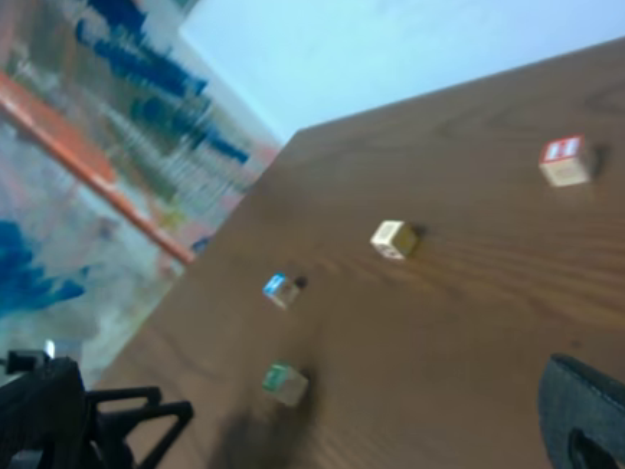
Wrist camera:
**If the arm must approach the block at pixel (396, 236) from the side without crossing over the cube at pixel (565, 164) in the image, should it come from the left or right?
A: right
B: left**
B: left

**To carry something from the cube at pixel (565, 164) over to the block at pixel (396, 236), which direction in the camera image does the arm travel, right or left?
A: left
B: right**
A: left

